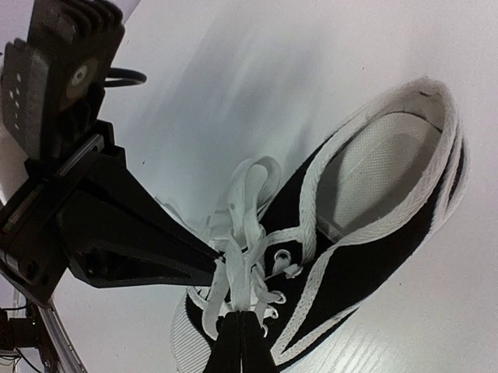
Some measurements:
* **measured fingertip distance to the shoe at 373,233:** 6.0 cm.
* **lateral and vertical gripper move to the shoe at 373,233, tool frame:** 4.9 cm right, 3.2 cm up.
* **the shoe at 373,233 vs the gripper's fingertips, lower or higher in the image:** Higher.
